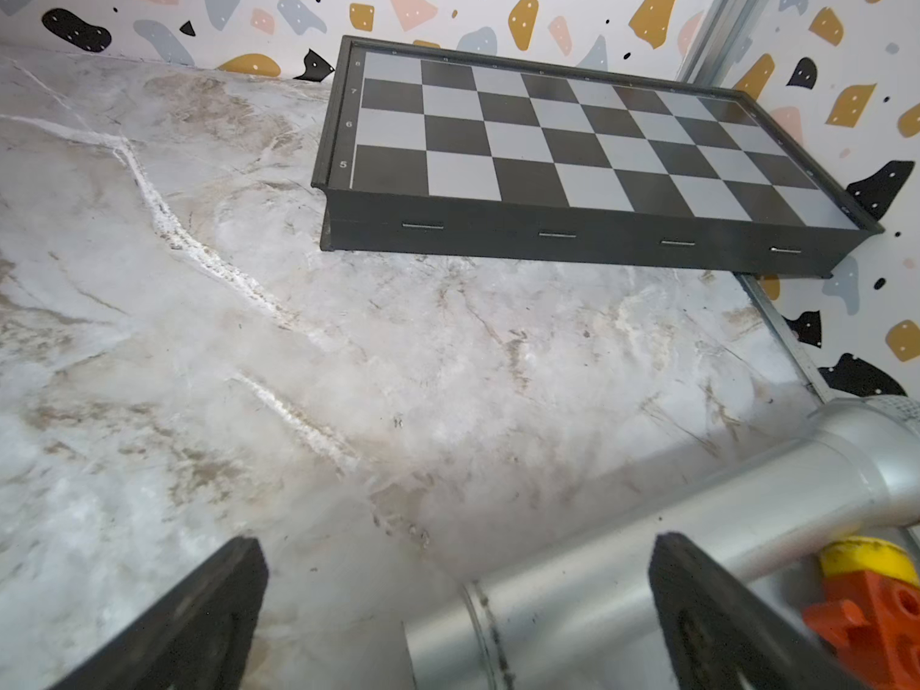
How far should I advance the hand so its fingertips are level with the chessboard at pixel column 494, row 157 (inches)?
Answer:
The forward offset of the chessboard from the gripper's fingertips along the gripper's pointing direction is 7.8 inches.
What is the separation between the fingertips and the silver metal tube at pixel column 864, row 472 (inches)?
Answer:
The straight-line distance between the gripper tips and the silver metal tube is 6.4 inches.
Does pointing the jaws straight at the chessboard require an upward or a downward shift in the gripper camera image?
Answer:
To line up on the chessboard, the camera view shows the gripper should go up.
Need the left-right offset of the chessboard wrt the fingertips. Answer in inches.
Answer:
Lining my fingers up with the chessboard takes a sideways move of 0.7 inches right.
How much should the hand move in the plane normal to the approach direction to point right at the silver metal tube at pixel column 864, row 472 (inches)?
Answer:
The sideways and vertical offset from the gripper's axis to the silver metal tube at pixel column 864, row 472 is 6.0 inches right and 1.1 inches down.
